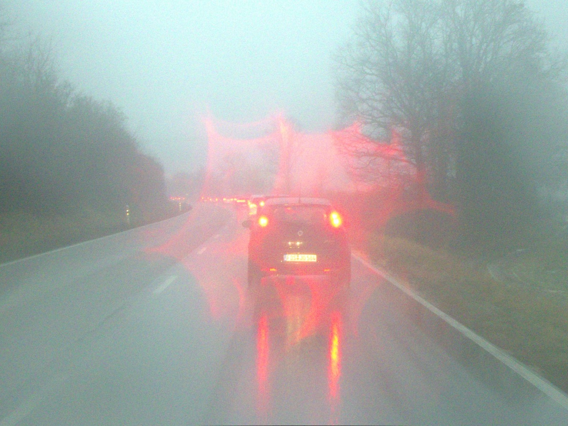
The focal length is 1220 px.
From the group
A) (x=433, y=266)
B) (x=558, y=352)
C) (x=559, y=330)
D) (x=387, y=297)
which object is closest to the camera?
(x=558, y=352)

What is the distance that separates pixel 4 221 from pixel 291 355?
23.9 m

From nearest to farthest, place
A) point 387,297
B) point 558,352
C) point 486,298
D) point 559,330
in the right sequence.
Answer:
point 558,352
point 559,330
point 486,298
point 387,297

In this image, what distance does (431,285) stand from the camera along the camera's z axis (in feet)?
66.4

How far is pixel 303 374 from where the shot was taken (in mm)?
18369

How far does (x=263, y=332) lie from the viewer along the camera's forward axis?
1850cm

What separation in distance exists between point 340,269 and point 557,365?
8032mm

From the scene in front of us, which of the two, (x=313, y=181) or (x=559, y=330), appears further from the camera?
(x=313, y=181)

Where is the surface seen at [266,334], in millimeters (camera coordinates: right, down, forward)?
(-261, 1846, 18528)

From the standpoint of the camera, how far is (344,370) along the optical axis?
18460mm

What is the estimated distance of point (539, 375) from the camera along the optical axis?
1060 centimetres

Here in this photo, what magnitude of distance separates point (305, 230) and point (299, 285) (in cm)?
83

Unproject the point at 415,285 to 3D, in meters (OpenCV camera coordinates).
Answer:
(2.26, 1.23, 20.83)

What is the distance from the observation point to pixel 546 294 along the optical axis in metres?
15.5

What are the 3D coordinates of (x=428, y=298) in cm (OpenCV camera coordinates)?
(218, 127, 1833)

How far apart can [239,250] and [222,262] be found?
0.32 metres

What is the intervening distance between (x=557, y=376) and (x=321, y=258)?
27.0 ft

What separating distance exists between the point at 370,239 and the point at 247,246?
188 cm

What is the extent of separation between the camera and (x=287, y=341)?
18447mm

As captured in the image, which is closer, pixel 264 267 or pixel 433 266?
pixel 264 267

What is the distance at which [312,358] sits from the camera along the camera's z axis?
60.6 feet

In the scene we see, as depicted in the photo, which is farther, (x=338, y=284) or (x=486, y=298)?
(x=338, y=284)

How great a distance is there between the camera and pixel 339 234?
18.6 meters
